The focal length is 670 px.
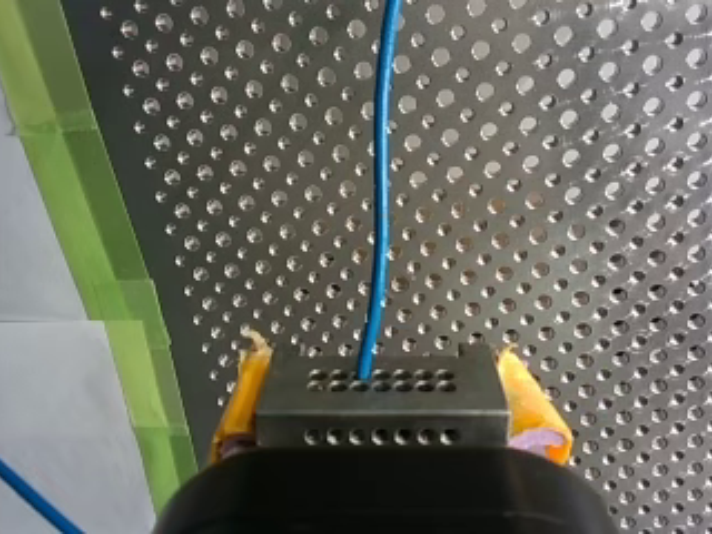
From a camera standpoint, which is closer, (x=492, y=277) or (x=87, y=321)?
(x=492, y=277)

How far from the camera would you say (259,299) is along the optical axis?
409 millimetres

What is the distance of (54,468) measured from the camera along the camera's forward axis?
49.9 centimetres

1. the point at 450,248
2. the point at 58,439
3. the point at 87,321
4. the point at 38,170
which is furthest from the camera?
the point at 58,439

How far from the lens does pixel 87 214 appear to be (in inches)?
16.02

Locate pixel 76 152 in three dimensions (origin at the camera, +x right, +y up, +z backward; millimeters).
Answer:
(-161, 66, -393)

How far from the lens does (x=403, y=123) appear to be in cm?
35.5

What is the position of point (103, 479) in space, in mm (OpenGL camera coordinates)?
(-184, -155, -490)

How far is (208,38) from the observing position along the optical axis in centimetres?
35.6

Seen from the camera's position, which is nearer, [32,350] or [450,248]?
[450,248]

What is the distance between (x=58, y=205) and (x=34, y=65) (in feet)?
0.263

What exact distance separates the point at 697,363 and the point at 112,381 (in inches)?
14.41

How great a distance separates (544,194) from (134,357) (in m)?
0.276

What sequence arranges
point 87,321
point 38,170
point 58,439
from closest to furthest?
point 38,170
point 87,321
point 58,439

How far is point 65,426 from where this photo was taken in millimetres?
478

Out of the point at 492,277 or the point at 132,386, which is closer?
the point at 492,277

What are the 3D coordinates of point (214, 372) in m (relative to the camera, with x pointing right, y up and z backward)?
(-0.091, -0.069, -0.434)

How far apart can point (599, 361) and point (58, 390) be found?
35.6cm

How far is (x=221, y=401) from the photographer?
441 mm

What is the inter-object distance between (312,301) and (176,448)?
6.10 inches

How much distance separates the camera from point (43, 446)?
1.613 feet

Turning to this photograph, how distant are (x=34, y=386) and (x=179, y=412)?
0.106 m

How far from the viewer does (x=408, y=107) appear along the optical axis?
0.352 m
